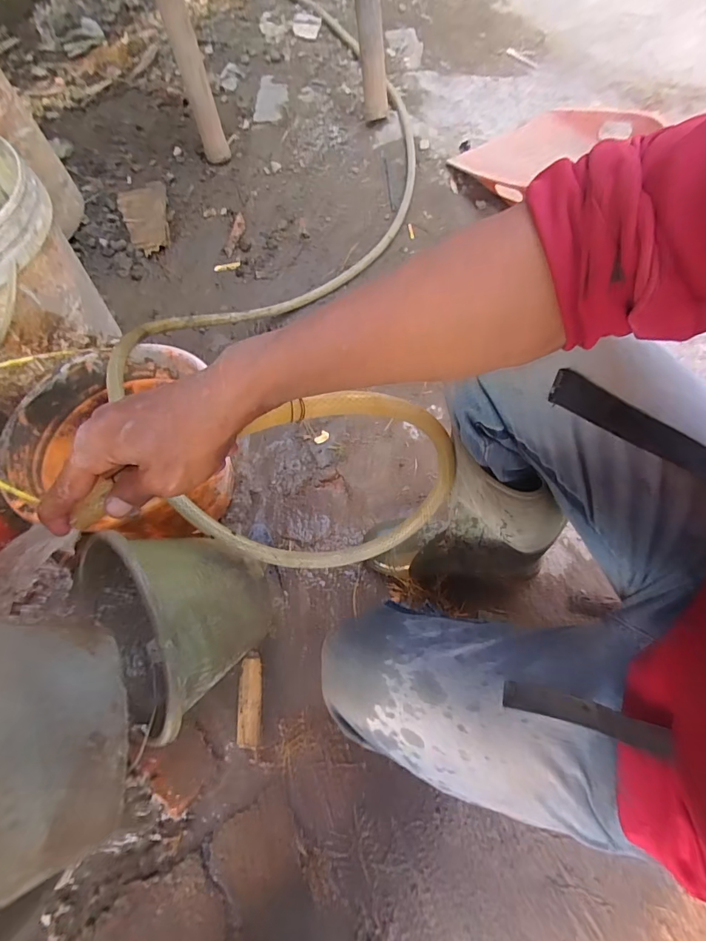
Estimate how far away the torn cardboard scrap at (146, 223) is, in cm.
103.3
